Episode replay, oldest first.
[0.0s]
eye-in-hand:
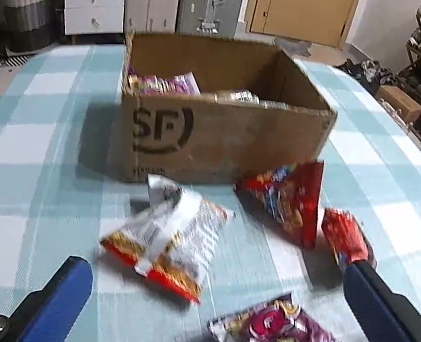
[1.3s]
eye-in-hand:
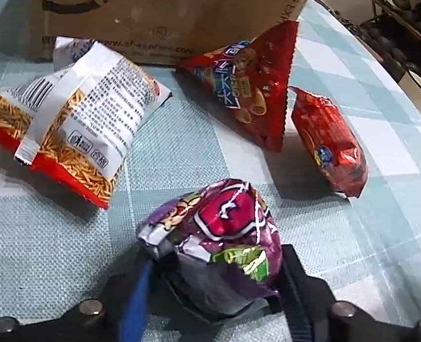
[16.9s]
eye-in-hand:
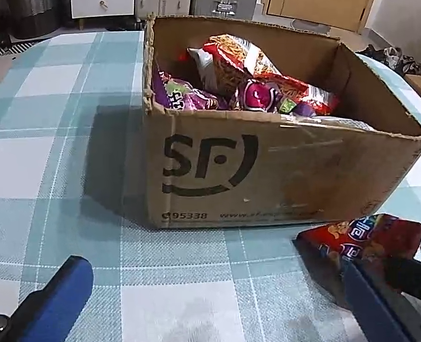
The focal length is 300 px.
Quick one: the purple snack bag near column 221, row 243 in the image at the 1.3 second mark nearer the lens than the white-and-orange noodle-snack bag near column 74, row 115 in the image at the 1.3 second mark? Yes.
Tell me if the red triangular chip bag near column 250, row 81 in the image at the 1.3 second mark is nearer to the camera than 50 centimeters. Yes.
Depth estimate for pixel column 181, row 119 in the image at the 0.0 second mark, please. The depth of pixel column 181, row 119 in the image at the 0.0 second mark is 29.6 centimeters.
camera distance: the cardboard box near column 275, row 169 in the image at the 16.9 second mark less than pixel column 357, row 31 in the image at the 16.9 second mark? Yes.
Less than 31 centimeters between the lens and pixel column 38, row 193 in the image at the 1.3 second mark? Yes.
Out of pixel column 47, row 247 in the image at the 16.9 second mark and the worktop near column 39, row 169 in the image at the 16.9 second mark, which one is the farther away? Between pixel column 47, row 247 in the image at the 16.9 second mark and the worktop near column 39, row 169 in the image at the 16.9 second mark, the more distant from the lens is the worktop near column 39, row 169 in the image at the 16.9 second mark.
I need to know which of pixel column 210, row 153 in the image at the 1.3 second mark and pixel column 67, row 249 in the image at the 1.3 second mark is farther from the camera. Between pixel column 210, row 153 in the image at the 1.3 second mark and pixel column 67, row 249 in the image at the 1.3 second mark, the one lying at greater depth is pixel column 210, row 153 in the image at the 1.3 second mark.
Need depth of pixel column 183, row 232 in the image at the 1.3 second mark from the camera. From the lens, pixel column 183, row 232 in the image at the 1.3 second mark is about 10.0 centimeters away.
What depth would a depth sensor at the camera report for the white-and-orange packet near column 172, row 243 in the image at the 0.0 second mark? The estimated depth of the white-and-orange packet near column 172, row 243 in the image at the 0.0 second mark from the camera is 25.3 centimeters.
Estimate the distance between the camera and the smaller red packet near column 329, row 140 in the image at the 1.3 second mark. Seen from the camera, the smaller red packet near column 329, row 140 in the image at the 1.3 second mark lies at a depth of 19.7 centimeters.
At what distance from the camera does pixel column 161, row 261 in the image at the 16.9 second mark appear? Pixel column 161, row 261 in the image at the 16.9 second mark has a depth from the camera of 24.0 centimeters.
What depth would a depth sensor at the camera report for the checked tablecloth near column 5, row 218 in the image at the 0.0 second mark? The distance from the camera to the checked tablecloth near column 5, row 218 in the image at the 0.0 second mark is 28.2 centimeters.
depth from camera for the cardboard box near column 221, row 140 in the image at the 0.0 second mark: Seen from the camera, the cardboard box near column 221, row 140 in the image at the 0.0 second mark lies at a depth of 32.2 centimeters.
